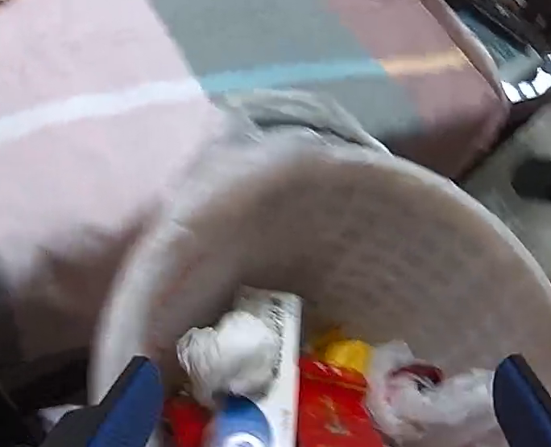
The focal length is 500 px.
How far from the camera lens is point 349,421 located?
27.1 centimetres

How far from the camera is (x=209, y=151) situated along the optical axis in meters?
0.226

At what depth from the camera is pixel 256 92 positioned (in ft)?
0.924

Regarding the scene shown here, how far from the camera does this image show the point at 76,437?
0.085m

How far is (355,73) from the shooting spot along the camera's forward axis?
1.087 feet

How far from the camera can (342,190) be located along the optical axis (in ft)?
0.918

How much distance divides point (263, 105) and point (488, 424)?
0.246 metres

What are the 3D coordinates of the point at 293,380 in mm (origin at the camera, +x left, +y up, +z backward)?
(-9, -88, -268)

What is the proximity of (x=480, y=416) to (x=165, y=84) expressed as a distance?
0.281 m

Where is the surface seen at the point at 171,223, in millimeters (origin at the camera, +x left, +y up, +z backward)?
(42, 0, -199)

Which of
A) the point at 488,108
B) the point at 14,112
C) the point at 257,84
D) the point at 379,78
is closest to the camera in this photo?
the point at 14,112

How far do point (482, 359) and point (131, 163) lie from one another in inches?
10.20

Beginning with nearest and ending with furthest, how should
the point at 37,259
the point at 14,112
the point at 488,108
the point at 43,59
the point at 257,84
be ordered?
the point at 37,259 → the point at 14,112 → the point at 43,59 → the point at 257,84 → the point at 488,108

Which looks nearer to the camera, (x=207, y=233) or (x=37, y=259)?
(x=37, y=259)

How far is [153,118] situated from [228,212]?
6.4 centimetres

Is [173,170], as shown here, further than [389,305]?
No

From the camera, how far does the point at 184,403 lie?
26.4 centimetres

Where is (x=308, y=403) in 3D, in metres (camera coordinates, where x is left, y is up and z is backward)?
(-0.017, -0.104, -0.272)

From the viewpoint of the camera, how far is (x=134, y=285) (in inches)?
7.10

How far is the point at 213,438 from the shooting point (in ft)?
0.784

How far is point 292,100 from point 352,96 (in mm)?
63

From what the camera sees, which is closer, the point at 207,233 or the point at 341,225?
the point at 207,233

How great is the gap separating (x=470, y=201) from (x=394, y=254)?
6.4 cm
